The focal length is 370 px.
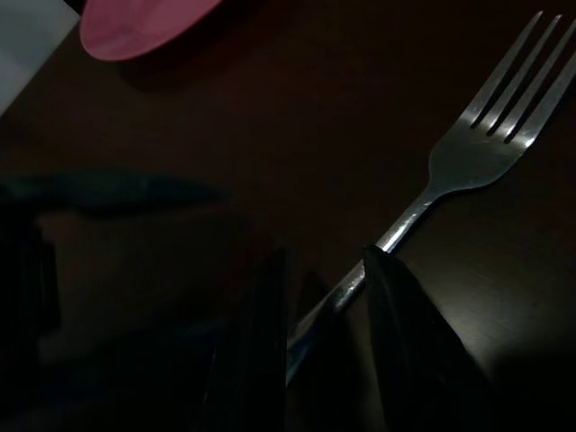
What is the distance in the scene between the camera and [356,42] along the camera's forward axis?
0.18 meters

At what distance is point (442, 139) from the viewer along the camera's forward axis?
13.1 cm

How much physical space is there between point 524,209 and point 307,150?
0.09m

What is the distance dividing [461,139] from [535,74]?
33 millimetres

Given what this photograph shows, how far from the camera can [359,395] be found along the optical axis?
0.367ft

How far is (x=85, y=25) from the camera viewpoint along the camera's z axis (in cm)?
30.5

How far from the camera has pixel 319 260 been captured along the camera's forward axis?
0.14 m

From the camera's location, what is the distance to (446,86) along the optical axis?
0.14 meters

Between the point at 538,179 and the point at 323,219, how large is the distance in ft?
0.24

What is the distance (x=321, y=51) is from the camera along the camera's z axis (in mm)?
186

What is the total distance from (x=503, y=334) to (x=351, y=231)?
0.188 ft

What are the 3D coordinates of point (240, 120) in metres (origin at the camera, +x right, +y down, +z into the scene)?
(-0.025, -0.049, 0.197)

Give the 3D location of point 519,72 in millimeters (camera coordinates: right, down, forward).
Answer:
(82, -49, 127)

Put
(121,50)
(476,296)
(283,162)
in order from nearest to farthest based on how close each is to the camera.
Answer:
1. (476,296)
2. (283,162)
3. (121,50)

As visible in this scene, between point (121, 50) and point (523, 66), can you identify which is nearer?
point (523, 66)

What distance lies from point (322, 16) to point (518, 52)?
10.5cm

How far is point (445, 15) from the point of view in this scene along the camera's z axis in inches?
6.11

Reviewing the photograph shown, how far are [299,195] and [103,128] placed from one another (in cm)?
18.9

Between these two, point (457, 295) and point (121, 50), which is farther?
point (121, 50)

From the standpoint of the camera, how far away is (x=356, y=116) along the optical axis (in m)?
0.16

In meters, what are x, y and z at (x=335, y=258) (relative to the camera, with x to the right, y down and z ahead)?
(0.018, 0.018, 0.134)

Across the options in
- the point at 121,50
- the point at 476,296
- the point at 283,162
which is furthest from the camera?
the point at 121,50

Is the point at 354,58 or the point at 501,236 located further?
the point at 354,58
